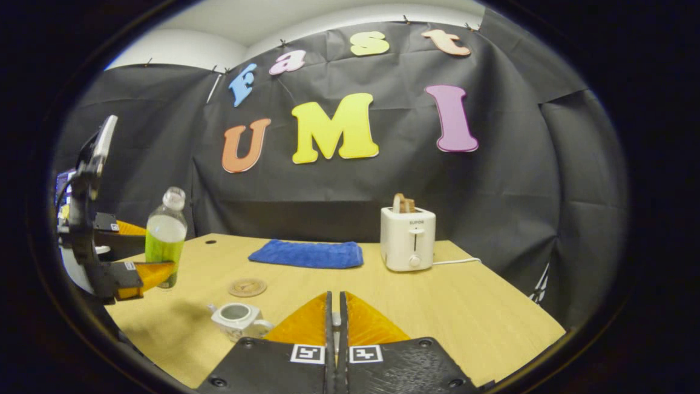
| the surface at (178, 161) depth value | 78.4 centimeters |
| the surface at (321, 94) or the surface at (296, 289) farther away | the surface at (321, 94) |
| the surface at (407, 326) depth | 23.1 centimeters |
